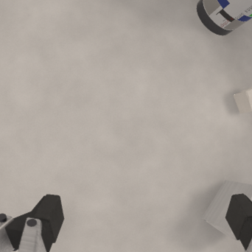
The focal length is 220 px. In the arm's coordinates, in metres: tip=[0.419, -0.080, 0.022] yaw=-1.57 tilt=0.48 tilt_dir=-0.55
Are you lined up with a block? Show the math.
Block: pixel (223, 202)
Going straight down, the gripper lands at: (115, 184)
Gap right in the picture ≈ 0.102 m
Gap up in the picture ≈ -0.022 m
Picture right, in the arm's axes = (cos(yaw), sin(yaw)) = (cos(-1.57), sin(-1.57)) = (0.001, -1.000)
Picture up, in the arm's axes = (-sin(yaw), cos(yaw)) = (1.000, 0.001)
Move = gap right × picture right + gap up × picture up = 0.102 × (0.001, -1.000) + (-0.022) × (1.000, 0.001) = (-0.022, -0.102) m
Goal = tip + move = (0.419, -0.080) + (-0.022, -0.102) = (0.397, -0.182) m
Distance to move = √((-0.022)² + (-0.102)²) = 0.104 m
Lined up (within 0.02 m)? 0.104 ≥ 0.02, so no
